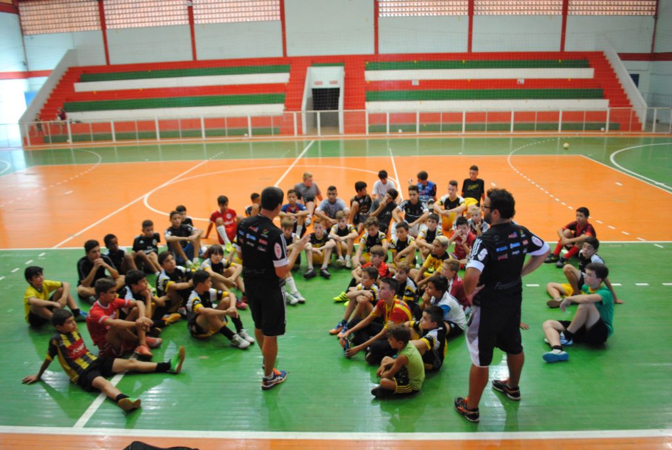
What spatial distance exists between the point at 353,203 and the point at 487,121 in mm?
23060

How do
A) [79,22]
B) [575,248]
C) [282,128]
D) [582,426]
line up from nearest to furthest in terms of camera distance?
[582,426], [575,248], [282,128], [79,22]

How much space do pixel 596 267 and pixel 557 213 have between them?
7.32 meters

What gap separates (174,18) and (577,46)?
95.8 ft

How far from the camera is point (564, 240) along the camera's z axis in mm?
9781

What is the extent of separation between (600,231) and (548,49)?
29.2 metres

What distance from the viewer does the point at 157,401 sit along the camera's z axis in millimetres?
5969

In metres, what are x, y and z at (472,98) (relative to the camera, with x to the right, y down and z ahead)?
(8.92, -8.21, 33.66)

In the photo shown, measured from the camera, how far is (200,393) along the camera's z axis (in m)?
6.12

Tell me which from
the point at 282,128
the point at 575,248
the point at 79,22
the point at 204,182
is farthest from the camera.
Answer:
the point at 79,22

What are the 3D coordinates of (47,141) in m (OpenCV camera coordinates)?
(-18.00, -5.20, 32.22)

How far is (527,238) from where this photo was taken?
508 cm

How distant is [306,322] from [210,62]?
3392cm

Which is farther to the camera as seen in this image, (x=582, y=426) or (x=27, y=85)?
(x=27, y=85)

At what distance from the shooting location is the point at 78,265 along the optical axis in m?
8.77

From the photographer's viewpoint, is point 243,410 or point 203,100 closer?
point 243,410

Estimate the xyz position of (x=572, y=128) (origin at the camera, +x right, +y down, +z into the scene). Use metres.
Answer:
(14.37, -5.86, 31.36)

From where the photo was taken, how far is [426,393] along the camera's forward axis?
19.5 ft

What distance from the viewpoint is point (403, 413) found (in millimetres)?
5598

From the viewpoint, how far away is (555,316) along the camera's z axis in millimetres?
7824

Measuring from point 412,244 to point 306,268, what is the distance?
2277mm

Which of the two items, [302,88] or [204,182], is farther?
[302,88]

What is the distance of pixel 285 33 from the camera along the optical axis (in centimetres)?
3766
